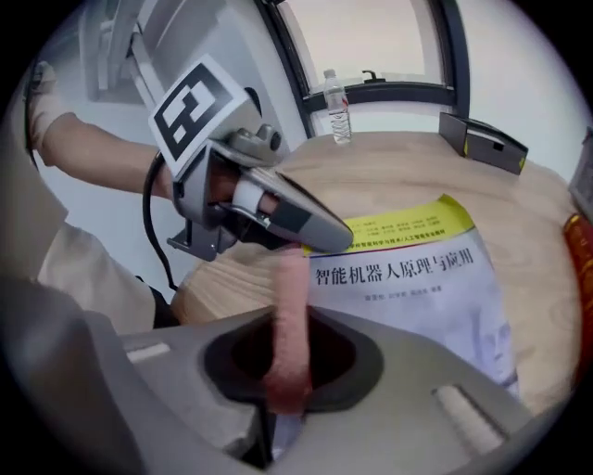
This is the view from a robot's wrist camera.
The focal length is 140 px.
What is the depth value of the spot at (241, 178)? I need it in millimeters. A rough figure will do.
Answer: 105
How much distance separates the camera from the spot at (199, 121)? I need it in millimeters. A rough figure will do.
Answer: 68
Could you estimate how far the spot at (206, 227) is from the camera? I need it in millimeters. A rough figure will do.
Answer: 103
Work out which of the spot at (407, 146) and the spot at (398, 123) is closer to the camera.
Answer: spot at (407, 146)
Where along the depth axis is the spot at (275, 275), counting from the camera? I need it in millimeters. A rough figure will do.
Answer: 162
